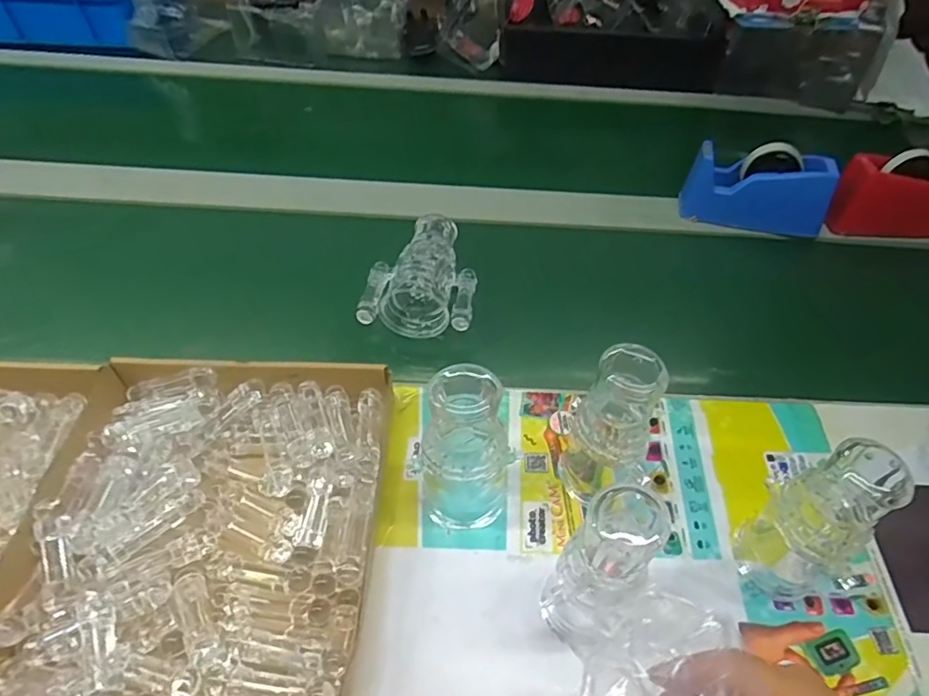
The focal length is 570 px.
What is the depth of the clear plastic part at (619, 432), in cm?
50.9
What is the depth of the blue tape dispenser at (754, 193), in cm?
83.9
